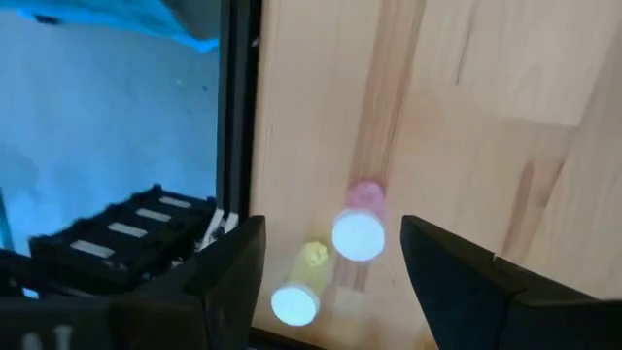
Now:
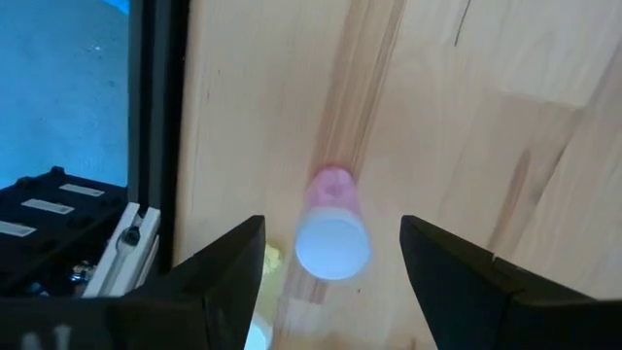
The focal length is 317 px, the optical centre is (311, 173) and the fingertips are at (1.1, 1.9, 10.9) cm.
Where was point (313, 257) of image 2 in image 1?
[351, 251]
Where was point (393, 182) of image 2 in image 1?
[415, 192]
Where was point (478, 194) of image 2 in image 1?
[490, 201]
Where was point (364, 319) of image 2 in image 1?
[400, 307]
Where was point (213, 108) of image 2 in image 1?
[276, 139]
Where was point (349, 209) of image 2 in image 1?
[374, 212]
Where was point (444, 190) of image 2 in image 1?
[459, 197]
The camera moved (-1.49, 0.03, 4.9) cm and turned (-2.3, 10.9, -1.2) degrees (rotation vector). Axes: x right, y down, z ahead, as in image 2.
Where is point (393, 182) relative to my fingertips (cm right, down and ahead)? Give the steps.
In image 1: (415, 192)
Lens distortion: small
Without the rotation = (415, 192) rotated by (2.3, -10.9, 1.2) degrees = (351, 180)
Shift in x = 351 - 393 = -42 px
Pixels from centre = 351 - 311 = 40 px
Depth = (focal length * move right - pixels from centre * move ahead) / shift = (317 * (-1.49) - 40 * 4.9) / (-42) = (-472.33 - 196) / (-42) = -668.33 / (-42) = 15.9 cm
Right of the camera = (x - centre x) * depth / focal length = (393 - 311) * 15.9 / 317 = 4.1 cm
Down from the camera = (y - centre y) * depth / focal length = (182 - 173) * 15.9 / 317 = 0.5 cm
From the fingertips = (right, down, depth) - fingertips = (4.1, 0.5, 15.9) - (1.1, 1.9, 10.9) = (3.0, -1.4, 5.0) cm
Would closing now pinch that exact spot? no
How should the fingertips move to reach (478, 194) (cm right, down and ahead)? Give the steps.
In image 1: (490, 201)
Lens distortion: small
Without the rotation = (490, 201) rotated by (2.3, -10.9, 1.2) degrees = (417, 189)
Shift in x = 417 - 478 = -61 px
Pixels from centre = 417 - 311 = 106 px
Depth = (focal length * move right - pixels from centre * move ahead) / shift = (317 * (-1.49) - 106 * 4.9) / (-61) = (-472.33 - 519.4) / (-61) = -991.73 / (-61) = 16.3 cm
Right of the camera = (x - centre x) * depth / focal length = (478 - 311) * 16.3 / 317 = 8.6 cm
Down from the camera = (y - centre y) * depth / focal length = (194 - 173) * 16.3 / 317 = 1.1 cm
From the fingertips = (right, down, depth) - fingertips = (8.6, 1.1, 16.3) - (1.1, 1.9, 10.9) = (7.5, -0.8, 5.4) cm
Would closing now pinch that exact spot? no
